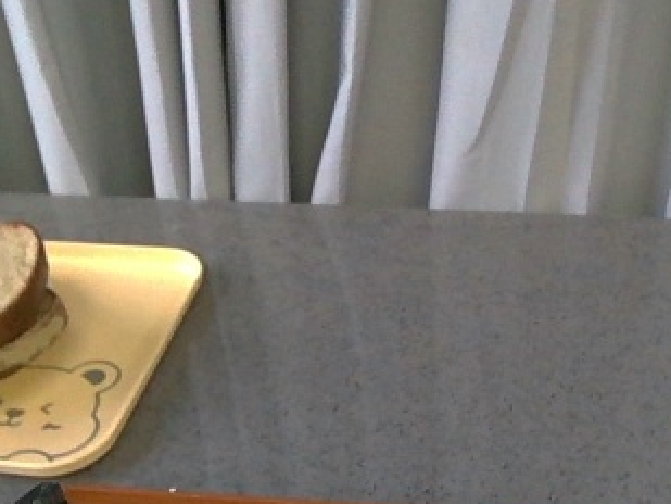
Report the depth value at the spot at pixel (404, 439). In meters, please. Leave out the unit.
0.455
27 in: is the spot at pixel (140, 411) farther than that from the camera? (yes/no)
No.
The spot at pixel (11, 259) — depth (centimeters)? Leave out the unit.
50.2
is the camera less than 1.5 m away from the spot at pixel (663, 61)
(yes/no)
Yes.
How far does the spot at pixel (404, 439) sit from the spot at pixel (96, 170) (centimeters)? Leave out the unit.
40.9
